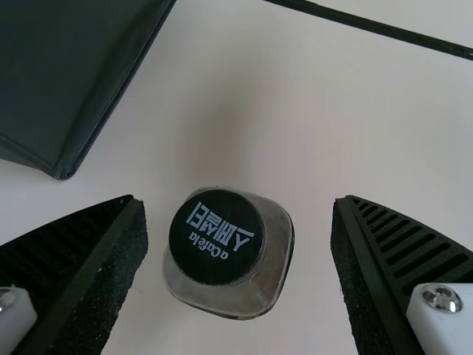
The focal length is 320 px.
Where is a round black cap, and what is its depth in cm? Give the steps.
Position in the image: (216, 235)
Edges: (216, 189), (216, 284)
Span in the image = 284 − 189 = 95 px
Physical span ≈ 3.6 cm
Depth = focal length × physical span ÷ span in the image = 320 × 3.6 ÷ 95 = 12.1 cm
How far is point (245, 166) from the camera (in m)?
0.301
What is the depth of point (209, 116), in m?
0.317
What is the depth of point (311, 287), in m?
0.268
